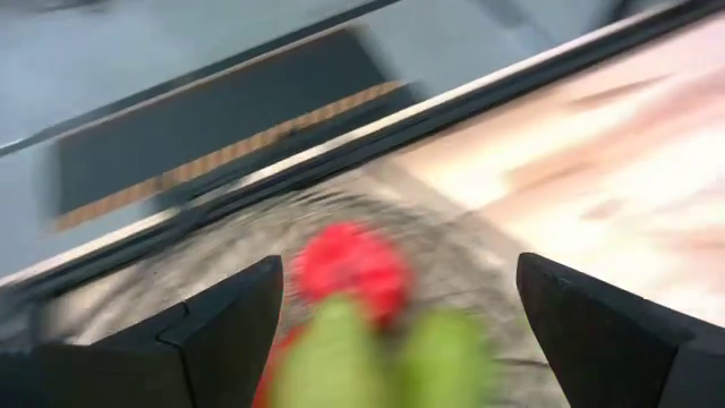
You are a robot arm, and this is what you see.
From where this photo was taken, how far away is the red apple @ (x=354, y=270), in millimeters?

249 mm.

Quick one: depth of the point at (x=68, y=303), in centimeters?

34.1 cm from the camera.

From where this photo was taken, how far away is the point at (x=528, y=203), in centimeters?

Roughly 34.3 cm.

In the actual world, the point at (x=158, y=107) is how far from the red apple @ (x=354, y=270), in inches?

Roughly 68.6 in.

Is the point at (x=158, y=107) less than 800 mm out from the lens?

no

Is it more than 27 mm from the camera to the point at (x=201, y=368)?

yes

